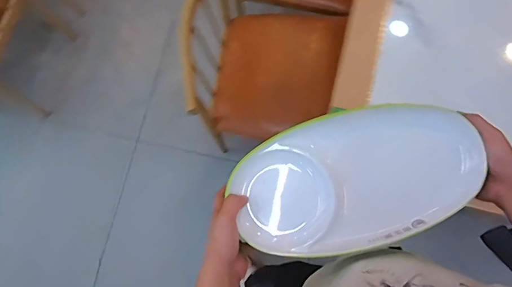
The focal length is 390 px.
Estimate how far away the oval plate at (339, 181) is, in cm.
55.5
